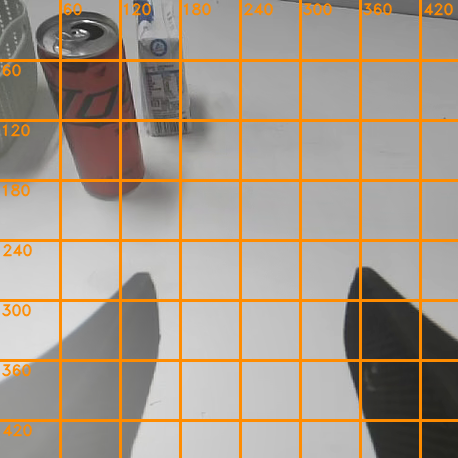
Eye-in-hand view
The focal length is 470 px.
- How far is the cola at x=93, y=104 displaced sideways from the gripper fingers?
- left: 10.6 cm
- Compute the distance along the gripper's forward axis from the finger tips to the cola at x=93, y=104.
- roughly 22.7 cm
